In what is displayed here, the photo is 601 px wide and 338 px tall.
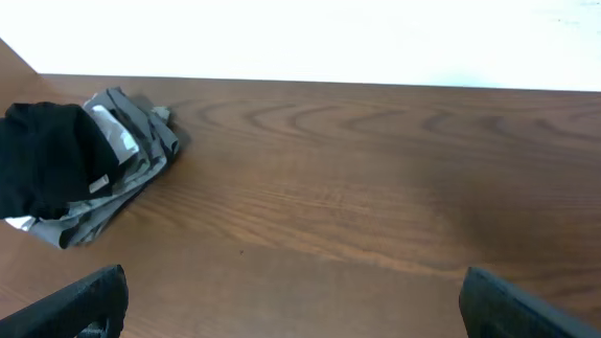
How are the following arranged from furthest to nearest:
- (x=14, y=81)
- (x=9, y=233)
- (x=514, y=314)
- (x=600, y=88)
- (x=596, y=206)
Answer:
(x=14, y=81)
(x=9, y=233)
(x=600, y=88)
(x=596, y=206)
(x=514, y=314)

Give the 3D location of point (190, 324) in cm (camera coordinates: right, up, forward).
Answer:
(-15.5, -22.0, 47.2)

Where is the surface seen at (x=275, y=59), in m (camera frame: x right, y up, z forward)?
(-0.050, 0.217, 0.668)

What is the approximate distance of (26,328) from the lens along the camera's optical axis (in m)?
0.06

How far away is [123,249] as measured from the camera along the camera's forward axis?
0.56 meters

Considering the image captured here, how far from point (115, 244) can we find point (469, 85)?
675 mm

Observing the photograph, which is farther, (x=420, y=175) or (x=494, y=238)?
(x=420, y=175)

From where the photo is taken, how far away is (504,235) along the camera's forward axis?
456mm

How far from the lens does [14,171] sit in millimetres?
480

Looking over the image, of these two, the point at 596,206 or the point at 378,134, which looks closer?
the point at 596,206

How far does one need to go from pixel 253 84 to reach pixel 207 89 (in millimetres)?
108

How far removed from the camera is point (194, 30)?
0.66 meters

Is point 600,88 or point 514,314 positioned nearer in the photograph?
point 514,314

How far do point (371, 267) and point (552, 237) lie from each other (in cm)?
23.5

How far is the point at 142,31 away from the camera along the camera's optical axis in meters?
0.70

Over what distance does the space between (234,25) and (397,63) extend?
1.000ft

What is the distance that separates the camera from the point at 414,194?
0.51m

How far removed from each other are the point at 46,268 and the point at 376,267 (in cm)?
55.7

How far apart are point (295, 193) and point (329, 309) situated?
18.7cm

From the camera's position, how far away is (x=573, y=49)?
0.50 metres

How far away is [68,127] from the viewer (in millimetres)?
511

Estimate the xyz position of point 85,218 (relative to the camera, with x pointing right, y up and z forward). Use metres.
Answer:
(-0.358, -0.082, 0.552)

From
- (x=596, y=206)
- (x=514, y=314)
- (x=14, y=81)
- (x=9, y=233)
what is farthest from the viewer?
(x=14, y=81)
